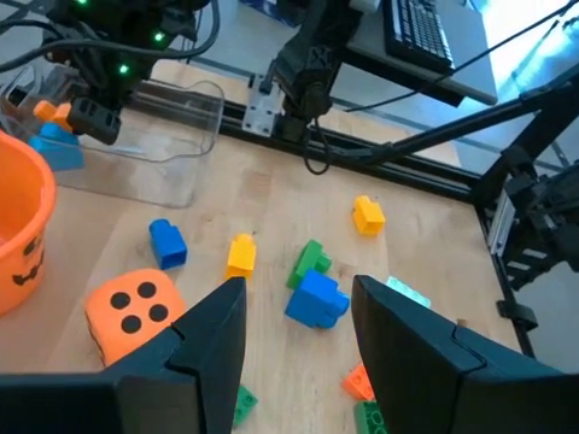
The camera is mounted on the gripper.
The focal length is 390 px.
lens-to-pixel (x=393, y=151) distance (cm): 66.0
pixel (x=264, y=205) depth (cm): 57.8
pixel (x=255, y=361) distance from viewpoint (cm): 42.1
